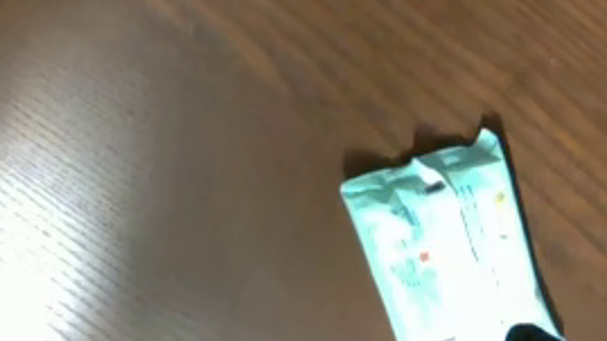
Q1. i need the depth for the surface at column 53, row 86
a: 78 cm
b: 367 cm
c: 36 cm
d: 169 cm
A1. c

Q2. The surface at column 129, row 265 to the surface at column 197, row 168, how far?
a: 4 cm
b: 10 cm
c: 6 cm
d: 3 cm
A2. c

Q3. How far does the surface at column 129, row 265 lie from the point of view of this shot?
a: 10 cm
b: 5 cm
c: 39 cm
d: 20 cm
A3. c

